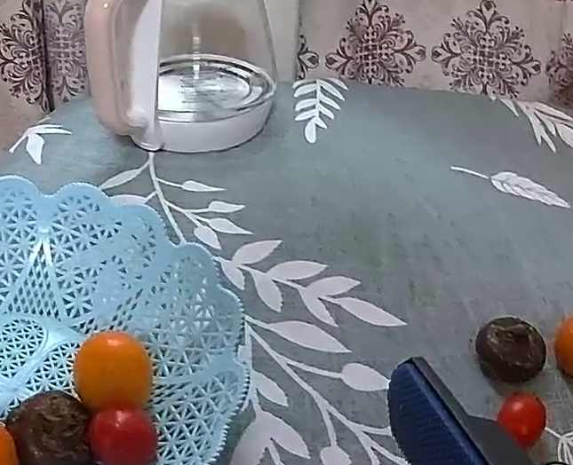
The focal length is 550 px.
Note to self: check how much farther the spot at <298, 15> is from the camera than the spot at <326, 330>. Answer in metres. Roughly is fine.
approx. 0.34 meters

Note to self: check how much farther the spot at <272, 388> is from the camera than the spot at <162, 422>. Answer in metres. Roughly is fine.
approx. 0.04 meters

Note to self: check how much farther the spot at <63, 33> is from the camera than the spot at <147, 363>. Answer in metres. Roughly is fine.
approx. 0.37 meters

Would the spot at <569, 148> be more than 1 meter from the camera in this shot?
no

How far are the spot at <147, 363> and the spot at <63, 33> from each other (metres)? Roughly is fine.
approx. 0.53 meters

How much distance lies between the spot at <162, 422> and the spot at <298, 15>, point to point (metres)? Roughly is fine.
approx. 0.55 meters

